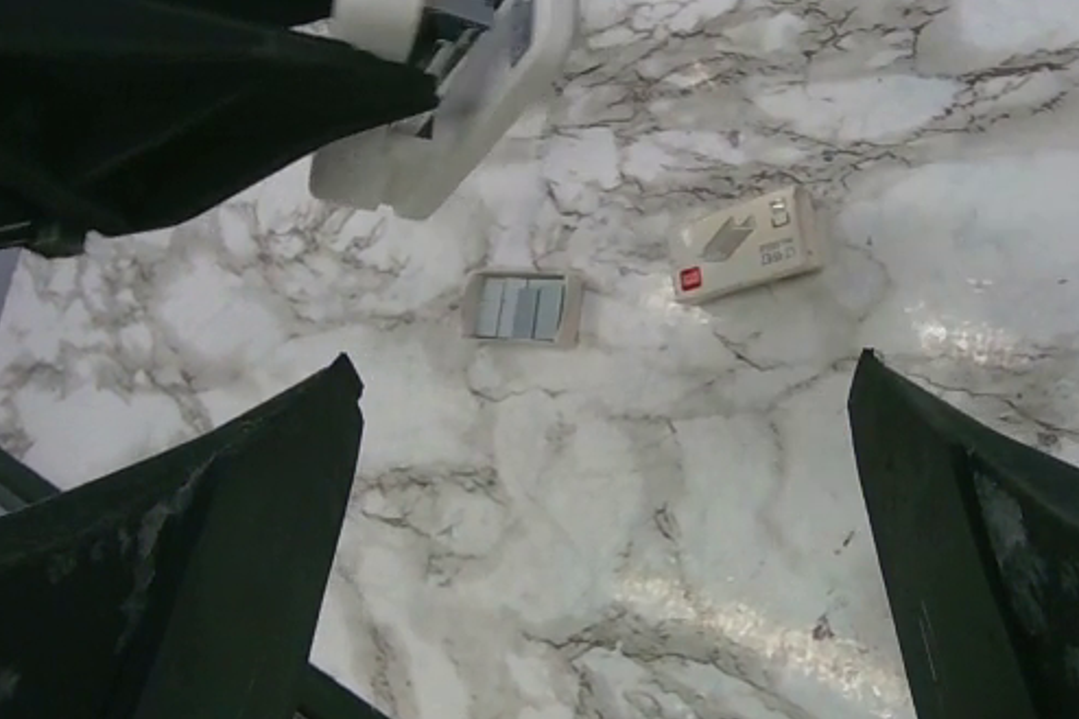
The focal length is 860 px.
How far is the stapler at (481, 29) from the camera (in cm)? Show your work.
Actual span ≈ 5.1 cm
Endpoints: (334, 10), (572, 42)
Apparent span = √((572 - 334)² + (42 - 10)²) = 240 px
Depth = focal length × actual span / apparent span = 860 × 5.1 / 240 = 18.3 cm
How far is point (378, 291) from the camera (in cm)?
43.6
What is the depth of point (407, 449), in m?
0.40
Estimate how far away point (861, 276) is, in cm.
30.2
